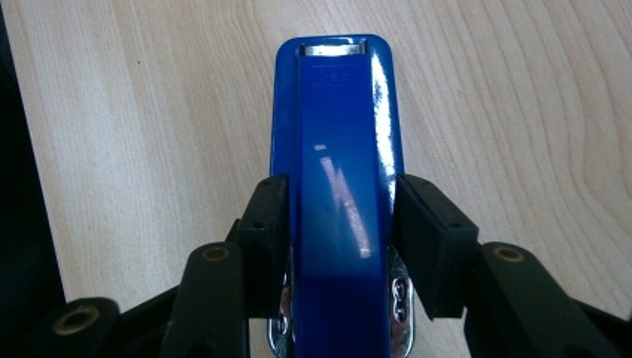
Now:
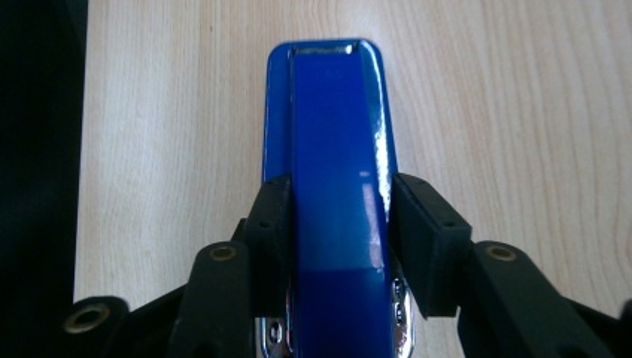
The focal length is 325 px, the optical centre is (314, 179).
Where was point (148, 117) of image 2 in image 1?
[101, 164]
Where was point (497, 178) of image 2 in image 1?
[448, 141]
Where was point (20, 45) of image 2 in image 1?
out of view
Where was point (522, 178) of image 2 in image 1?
[473, 135]
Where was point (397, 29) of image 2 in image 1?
[319, 16]
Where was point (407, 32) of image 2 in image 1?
[330, 16]
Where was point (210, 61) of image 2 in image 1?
[146, 95]
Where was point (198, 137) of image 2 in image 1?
[153, 172]
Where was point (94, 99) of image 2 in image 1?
[45, 159]
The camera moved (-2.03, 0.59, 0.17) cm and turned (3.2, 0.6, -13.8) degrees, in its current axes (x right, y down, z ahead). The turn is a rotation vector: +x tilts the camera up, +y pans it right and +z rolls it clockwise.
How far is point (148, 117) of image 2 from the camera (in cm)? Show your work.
In image 1: (101, 164)
Lens distortion: small
Corrected for the turn = (101, 164) rotated by (-3.2, -0.6, 13.8) degrees = (105, 131)
Disparity in x = 105 - 148 = -43 px
Pixels from centre = 105 - 314 = -209 px
Depth = (focal length * move right - pixels from centre * move ahead) / disparity = (325 * (-2.03) - (-209) * 0.17) / (-43) = (-659.75 - (-35.53)) / (-43) = -624.22 / (-43) = 14.5 cm
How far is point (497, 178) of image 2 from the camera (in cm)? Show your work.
In image 1: (448, 141)
Lens distortion: small
Corrected for the turn = (448, 141) rotated by (-3.2, -0.6, 13.8) degrees = (447, 192)
Disparity in x = 447 - 497 = -50 px
Pixels from centre = 447 - 314 = 133 px
Depth = (focal length * move right - pixels from centre * move ahead) / disparity = (325 * (-2.03) - 133 * 0.17) / (-50) = (-659.75 - 22.61) / (-50) = -682.36 / (-50) = 13.6 cm
